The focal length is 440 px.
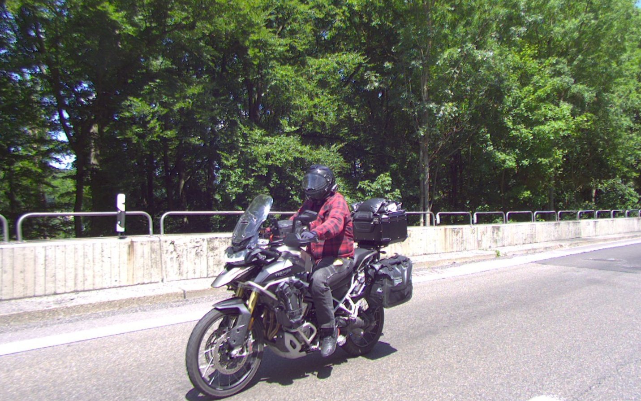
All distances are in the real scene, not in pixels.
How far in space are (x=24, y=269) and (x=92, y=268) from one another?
2.80ft

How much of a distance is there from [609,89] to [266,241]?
3080cm

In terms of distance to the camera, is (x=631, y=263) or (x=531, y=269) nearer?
(x=531, y=269)

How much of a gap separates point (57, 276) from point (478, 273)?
8.02 meters

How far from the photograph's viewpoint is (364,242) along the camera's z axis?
4.17 meters

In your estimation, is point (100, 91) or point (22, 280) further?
point (100, 91)

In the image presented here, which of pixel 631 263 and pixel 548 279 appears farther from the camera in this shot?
pixel 631 263

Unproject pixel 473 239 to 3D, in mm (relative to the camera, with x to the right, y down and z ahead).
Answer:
(4531, 1104, 13592)

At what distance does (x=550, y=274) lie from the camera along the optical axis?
958 centimetres

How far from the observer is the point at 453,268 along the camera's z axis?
10436 millimetres

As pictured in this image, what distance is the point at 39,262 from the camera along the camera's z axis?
582 cm

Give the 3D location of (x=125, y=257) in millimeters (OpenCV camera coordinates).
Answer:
(-2987, 834, 6613)

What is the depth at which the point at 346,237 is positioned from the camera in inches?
163

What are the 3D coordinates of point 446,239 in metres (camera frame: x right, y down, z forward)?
(3.46, 1.04, 12.59)

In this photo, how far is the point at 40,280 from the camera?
5817 millimetres

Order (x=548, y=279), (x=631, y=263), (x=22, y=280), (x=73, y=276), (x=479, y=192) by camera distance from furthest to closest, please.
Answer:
(x=479, y=192) > (x=631, y=263) > (x=548, y=279) > (x=73, y=276) > (x=22, y=280)

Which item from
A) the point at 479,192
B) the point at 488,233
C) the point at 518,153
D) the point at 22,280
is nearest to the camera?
the point at 22,280

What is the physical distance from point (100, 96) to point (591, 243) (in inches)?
692

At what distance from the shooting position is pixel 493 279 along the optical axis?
8.96 metres

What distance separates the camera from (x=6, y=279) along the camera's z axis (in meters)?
5.56

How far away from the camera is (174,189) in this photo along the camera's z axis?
76.3 feet

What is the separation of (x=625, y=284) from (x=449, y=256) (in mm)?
3624

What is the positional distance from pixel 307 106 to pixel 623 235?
14.8 metres
